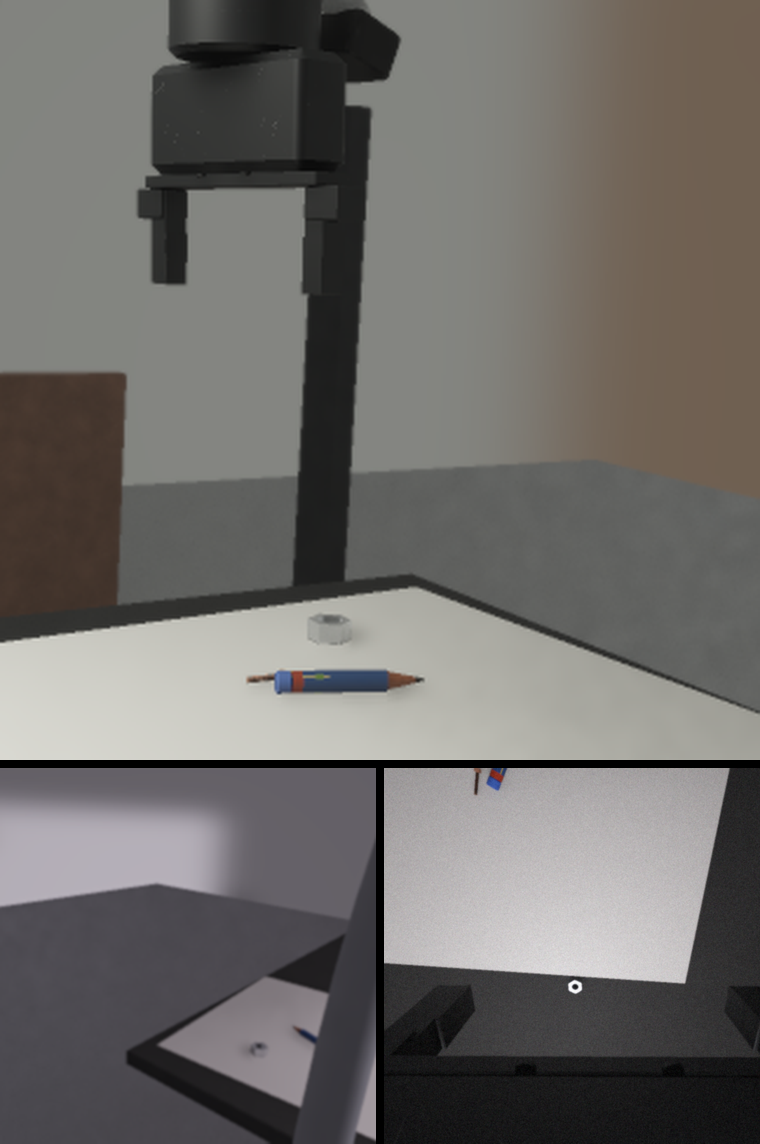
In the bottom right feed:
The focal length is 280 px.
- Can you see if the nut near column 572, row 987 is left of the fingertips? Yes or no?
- Yes
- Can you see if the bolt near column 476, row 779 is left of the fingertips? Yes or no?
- Yes
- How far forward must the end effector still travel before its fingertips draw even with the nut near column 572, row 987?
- Close to 9.4 in.
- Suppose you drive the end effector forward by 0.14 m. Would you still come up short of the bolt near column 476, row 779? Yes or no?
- Yes
